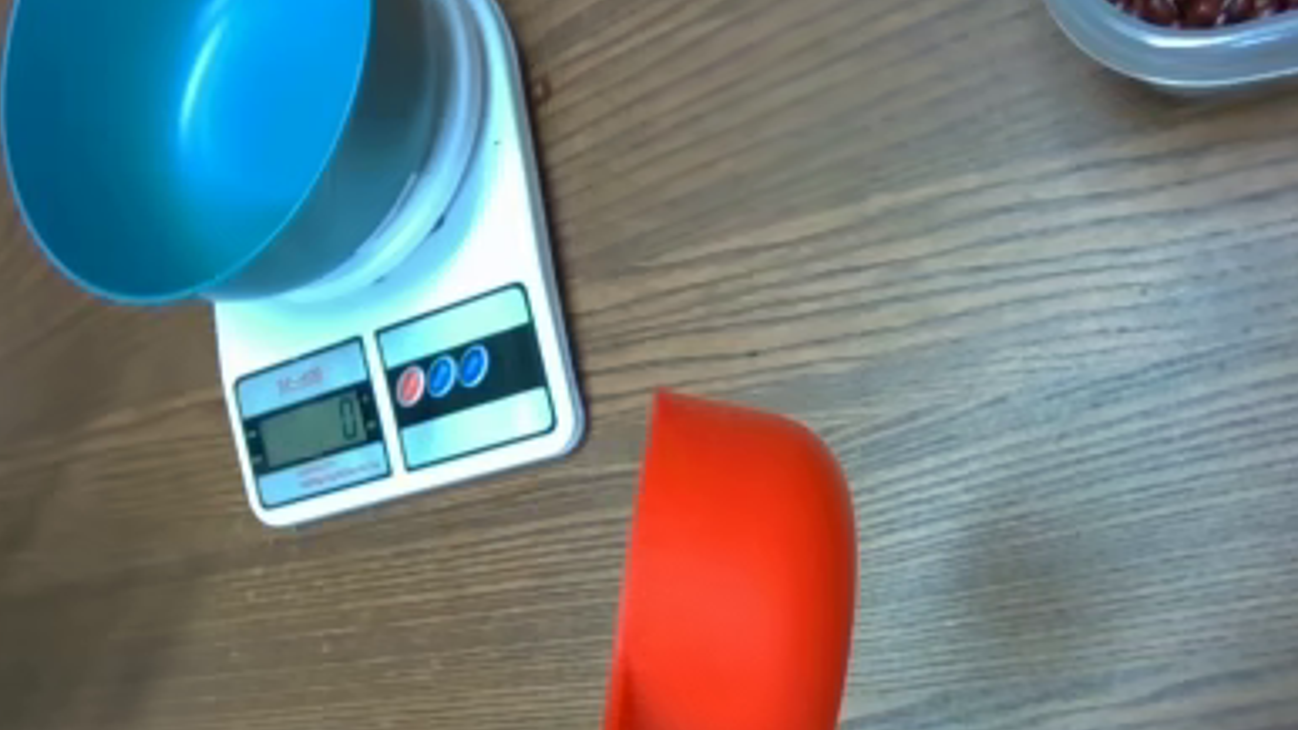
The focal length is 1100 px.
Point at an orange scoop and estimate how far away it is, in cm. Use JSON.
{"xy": [738, 576], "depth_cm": 12.6}
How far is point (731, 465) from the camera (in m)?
0.134
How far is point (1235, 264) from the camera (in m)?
0.313
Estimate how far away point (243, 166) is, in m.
0.425
